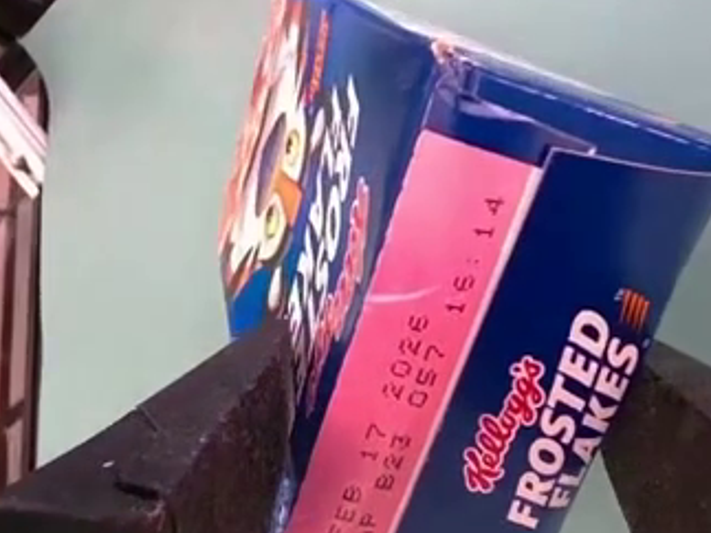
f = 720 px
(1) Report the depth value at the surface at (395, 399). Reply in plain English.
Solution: 85 mm from the camera.
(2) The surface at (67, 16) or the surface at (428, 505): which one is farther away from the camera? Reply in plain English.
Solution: Looks like the surface at (67, 16).
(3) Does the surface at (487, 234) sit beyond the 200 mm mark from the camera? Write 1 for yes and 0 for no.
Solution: 0
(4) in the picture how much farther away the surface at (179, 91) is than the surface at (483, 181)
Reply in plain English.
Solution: Something like 241 mm.
